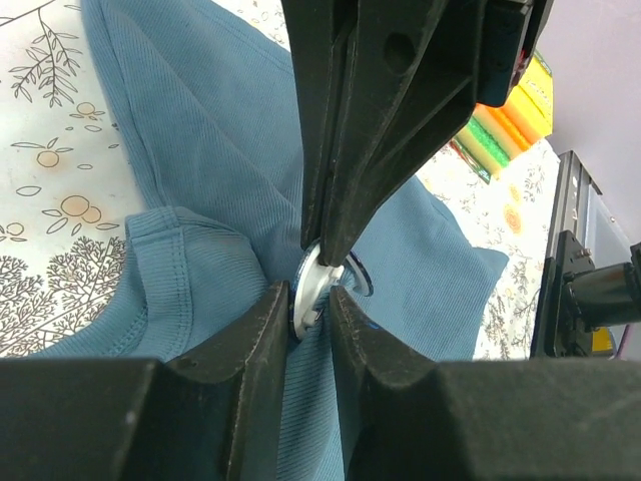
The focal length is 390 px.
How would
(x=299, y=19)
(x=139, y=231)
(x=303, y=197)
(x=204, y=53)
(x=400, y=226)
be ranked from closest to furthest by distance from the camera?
(x=299, y=19) < (x=303, y=197) < (x=139, y=231) < (x=204, y=53) < (x=400, y=226)

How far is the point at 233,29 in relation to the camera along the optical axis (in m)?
0.265

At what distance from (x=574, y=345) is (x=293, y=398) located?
0.382 meters

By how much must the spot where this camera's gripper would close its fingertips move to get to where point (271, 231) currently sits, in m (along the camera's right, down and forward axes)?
(-0.019, -0.024, 0.046)

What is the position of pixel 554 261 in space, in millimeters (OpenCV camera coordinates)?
(281, 20, 452)

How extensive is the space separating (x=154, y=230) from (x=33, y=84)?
0.094 meters

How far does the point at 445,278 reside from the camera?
284 millimetres

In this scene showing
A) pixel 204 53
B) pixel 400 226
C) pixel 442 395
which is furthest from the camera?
pixel 400 226

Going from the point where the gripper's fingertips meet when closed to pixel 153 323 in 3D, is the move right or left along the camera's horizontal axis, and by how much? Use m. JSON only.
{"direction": "left", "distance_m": 0.066}

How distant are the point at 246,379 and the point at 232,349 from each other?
24 millimetres

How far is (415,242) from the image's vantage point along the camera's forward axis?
29.1 centimetres

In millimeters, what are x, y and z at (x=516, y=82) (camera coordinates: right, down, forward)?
(69, -55, 132)

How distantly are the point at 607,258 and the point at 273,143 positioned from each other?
0.560 meters

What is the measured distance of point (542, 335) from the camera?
0.382m

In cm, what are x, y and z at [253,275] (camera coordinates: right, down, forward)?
(-2.6, 1.4, 17.4)

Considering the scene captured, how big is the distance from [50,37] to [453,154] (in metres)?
0.336

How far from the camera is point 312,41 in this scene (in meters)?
0.104

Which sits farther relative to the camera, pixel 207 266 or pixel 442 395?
pixel 207 266

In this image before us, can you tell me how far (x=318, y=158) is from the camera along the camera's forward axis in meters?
0.124

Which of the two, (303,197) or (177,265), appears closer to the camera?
(303,197)

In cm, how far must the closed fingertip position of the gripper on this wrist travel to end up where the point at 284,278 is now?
3.2

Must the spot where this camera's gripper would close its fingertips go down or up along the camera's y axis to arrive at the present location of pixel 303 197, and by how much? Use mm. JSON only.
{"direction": "up", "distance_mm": 34}

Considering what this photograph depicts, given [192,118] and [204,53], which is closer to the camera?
[192,118]

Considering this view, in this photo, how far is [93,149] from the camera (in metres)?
0.186

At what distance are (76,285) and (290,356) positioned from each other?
9.8 centimetres

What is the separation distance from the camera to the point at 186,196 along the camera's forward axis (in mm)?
195

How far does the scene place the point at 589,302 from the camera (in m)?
0.408
